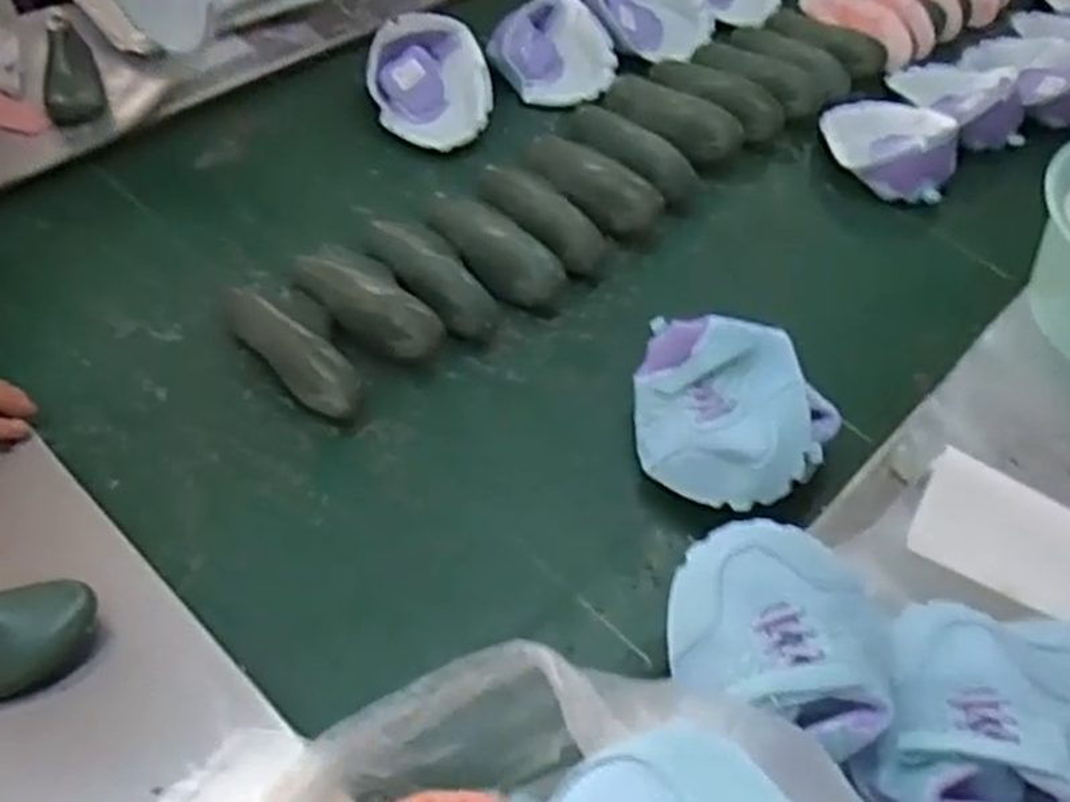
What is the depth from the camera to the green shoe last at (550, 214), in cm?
96.7
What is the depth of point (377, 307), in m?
0.845
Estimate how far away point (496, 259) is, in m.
0.911
